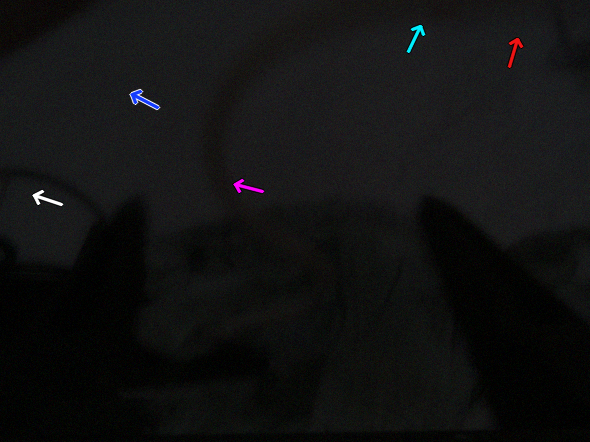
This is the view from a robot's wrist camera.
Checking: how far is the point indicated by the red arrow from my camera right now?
612 mm
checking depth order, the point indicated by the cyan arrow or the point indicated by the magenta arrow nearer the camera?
The point indicated by the magenta arrow
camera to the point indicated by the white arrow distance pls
563 mm
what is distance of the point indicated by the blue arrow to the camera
620 mm
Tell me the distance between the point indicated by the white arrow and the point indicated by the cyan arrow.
648 mm
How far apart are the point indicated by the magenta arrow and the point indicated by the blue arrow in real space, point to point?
246 mm
